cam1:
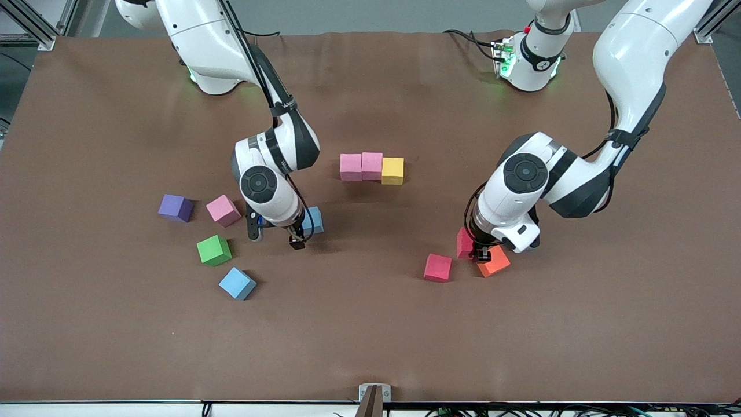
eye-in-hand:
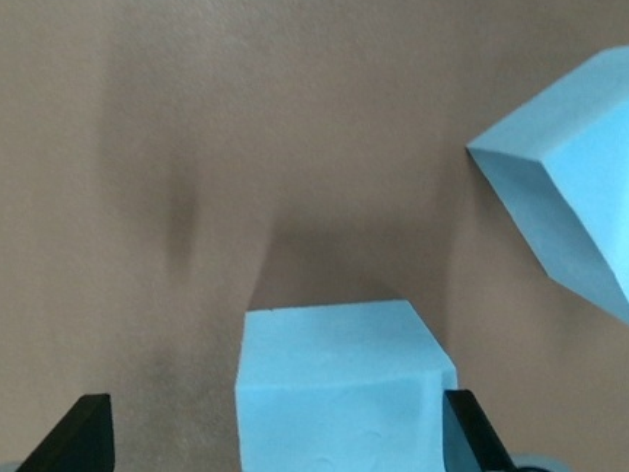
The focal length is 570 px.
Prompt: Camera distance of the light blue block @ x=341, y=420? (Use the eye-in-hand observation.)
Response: 15.2 cm

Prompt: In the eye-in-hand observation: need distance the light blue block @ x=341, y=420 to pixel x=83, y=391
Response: 10.7 cm

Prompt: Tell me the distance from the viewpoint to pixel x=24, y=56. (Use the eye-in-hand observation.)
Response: 18.1 cm

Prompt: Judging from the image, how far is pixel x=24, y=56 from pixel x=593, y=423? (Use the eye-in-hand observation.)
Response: 25.0 cm

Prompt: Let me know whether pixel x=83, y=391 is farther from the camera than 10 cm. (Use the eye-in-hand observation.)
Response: Yes

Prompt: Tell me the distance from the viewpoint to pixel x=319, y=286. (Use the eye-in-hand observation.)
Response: 20.6 cm

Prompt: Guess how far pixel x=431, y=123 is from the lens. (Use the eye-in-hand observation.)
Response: 19.6 cm

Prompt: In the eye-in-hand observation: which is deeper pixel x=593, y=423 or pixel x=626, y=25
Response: Pixel x=593, y=423

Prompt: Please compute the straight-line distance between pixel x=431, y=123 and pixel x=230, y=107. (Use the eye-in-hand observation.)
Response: 7.0 cm

